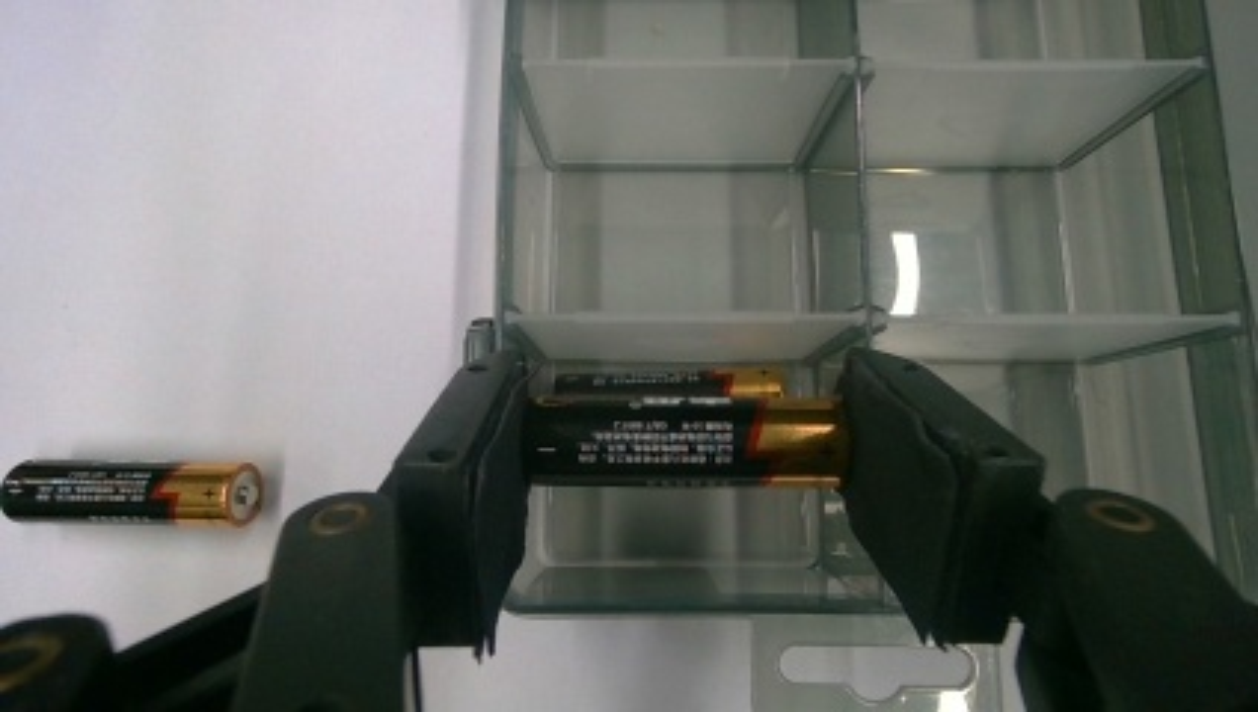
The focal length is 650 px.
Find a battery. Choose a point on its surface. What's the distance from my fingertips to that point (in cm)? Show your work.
Where the fingertips would meet: at (679, 393), depth ≈ 11.2 cm
Battery: at (90, 490), depth ≈ 13.6 cm
Ahead = object depth - fingertip depth = 13.6 - 11.2 = 2.4 cm
Right of the fingertips ≈ -12.3 cm
Down from the fingertips ≈ 2.2 cm
Straight-line distance = √(ahead² + right² + down²) = √(2.4² + (-12.3)² + 2.2²) = 12.7 cm
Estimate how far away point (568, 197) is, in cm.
15.9
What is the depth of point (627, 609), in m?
0.10
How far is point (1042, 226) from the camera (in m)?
0.15
